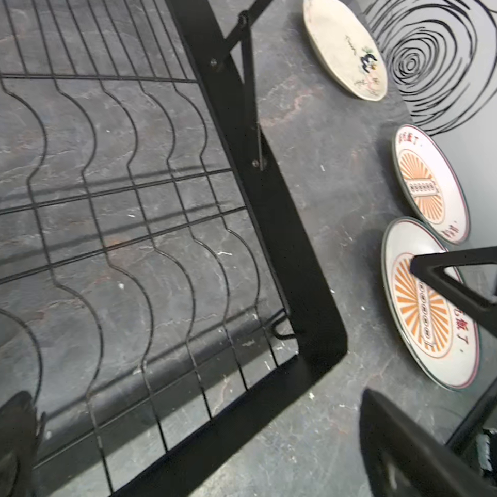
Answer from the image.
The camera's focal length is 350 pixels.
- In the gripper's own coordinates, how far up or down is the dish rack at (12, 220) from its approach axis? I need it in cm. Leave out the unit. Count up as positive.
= -2.1
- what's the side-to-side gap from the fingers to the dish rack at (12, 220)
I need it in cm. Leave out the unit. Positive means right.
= -12.0
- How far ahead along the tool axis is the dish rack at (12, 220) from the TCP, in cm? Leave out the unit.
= 14.0
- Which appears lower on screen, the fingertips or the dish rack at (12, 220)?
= the fingertips
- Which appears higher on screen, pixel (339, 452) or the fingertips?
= the fingertips
